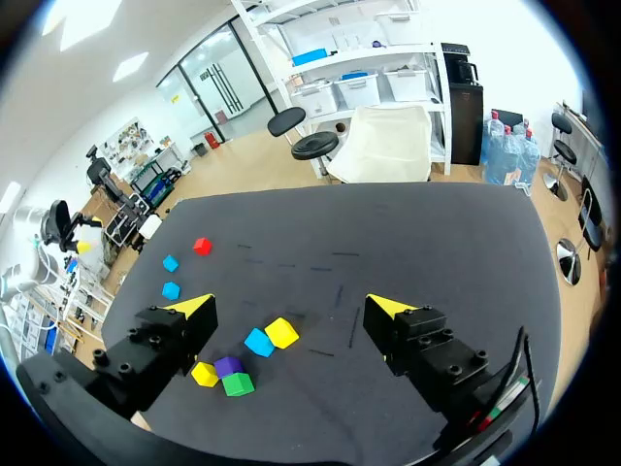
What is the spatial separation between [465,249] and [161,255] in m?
0.77

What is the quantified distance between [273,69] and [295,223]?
4.379 ft

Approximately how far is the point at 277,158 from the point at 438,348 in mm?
2589

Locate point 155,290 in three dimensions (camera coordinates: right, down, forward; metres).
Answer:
(-0.391, 0.181, 0.450)

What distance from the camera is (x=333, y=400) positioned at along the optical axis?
18.1 cm

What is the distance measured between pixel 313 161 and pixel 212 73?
2.91 m

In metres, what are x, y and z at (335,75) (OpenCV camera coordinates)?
(0.325, -1.276, 1.375)

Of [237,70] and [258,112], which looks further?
[258,112]

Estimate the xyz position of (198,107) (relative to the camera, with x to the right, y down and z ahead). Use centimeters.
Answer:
(-204.2, -245.9, 338.3)

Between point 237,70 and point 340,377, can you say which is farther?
point 237,70

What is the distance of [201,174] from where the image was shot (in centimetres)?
334.1

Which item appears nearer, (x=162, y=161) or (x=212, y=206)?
(x=212, y=206)

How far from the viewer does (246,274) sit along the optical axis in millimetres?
377

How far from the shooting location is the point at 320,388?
7.79 inches

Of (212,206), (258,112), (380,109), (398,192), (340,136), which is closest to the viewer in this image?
(398,192)

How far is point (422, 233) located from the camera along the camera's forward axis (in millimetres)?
291

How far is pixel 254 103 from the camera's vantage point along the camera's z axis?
10.188ft

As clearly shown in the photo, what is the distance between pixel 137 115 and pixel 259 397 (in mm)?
5089

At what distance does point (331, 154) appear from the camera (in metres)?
1.31

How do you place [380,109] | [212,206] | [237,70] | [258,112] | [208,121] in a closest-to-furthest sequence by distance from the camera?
[212,206]
[380,109]
[237,70]
[258,112]
[208,121]

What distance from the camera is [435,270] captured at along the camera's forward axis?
243 millimetres

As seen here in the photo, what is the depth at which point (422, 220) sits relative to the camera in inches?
12.06

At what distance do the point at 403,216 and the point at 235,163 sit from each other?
3.01 meters
